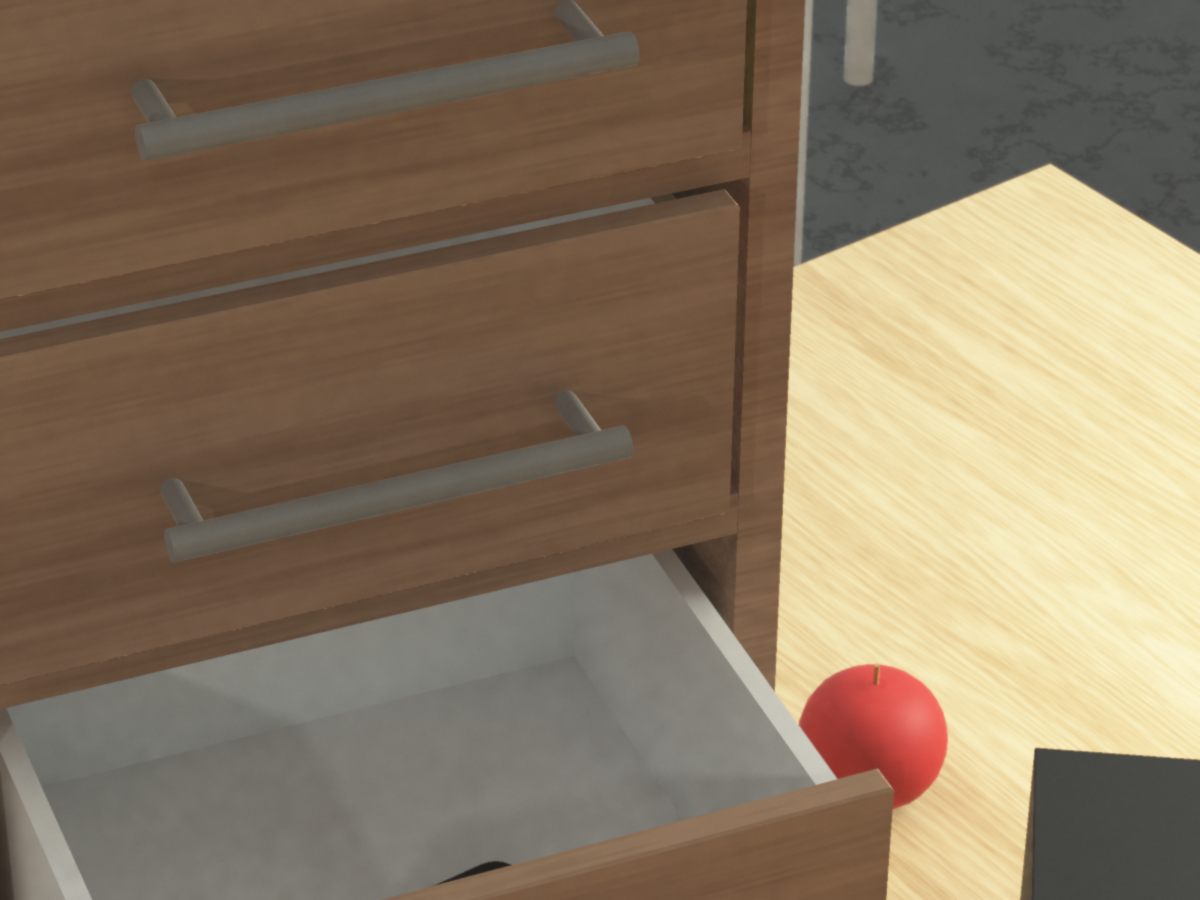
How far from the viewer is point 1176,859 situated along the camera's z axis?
4.940ft

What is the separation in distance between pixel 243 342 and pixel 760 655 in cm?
27.2

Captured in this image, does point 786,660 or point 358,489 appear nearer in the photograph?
point 358,489

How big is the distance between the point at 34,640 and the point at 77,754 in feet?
0.639

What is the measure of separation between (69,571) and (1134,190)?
2.321 meters

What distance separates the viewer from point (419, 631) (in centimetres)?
145.3

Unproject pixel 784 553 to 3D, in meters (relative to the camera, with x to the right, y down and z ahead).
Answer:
(0.090, 0.050, 1.832)

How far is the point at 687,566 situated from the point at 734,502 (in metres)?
0.071

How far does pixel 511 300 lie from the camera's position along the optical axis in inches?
48.58

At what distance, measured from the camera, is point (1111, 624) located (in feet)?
5.864

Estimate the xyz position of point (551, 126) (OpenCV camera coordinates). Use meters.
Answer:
(-0.016, -0.103, 1.203)

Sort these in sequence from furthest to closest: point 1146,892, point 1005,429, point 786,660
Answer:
point 1005,429 > point 786,660 > point 1146,892

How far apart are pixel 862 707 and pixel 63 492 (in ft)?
1.737

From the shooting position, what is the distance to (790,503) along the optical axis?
6.123 ft

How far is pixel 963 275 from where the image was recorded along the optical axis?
2.042 metres

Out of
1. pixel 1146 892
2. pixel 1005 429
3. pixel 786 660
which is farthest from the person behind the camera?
pixel 1005 429

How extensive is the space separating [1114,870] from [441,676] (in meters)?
0.280

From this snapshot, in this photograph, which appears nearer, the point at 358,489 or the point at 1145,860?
the point at 358,489

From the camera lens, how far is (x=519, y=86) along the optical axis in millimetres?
1147

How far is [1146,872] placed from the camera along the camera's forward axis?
1.499m

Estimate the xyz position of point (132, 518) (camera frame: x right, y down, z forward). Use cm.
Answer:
(-15.2, 2.2, 122.2)

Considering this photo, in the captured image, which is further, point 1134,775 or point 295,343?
point 1134,775

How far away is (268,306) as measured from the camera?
119.8cm
